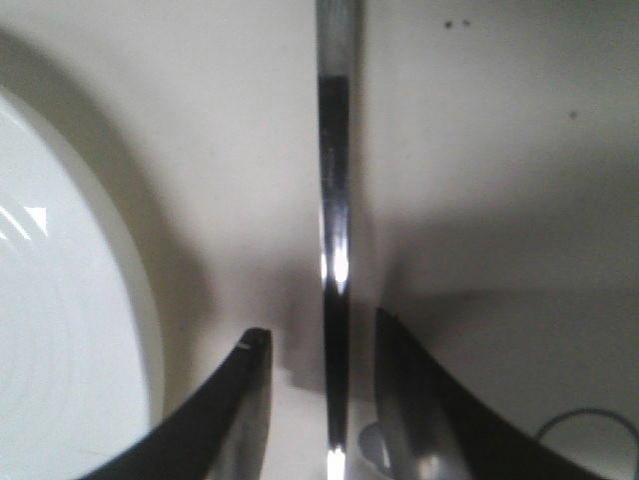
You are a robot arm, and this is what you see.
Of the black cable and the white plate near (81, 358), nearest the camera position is the black cable.
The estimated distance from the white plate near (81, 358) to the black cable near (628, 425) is 15.1 centimeters.
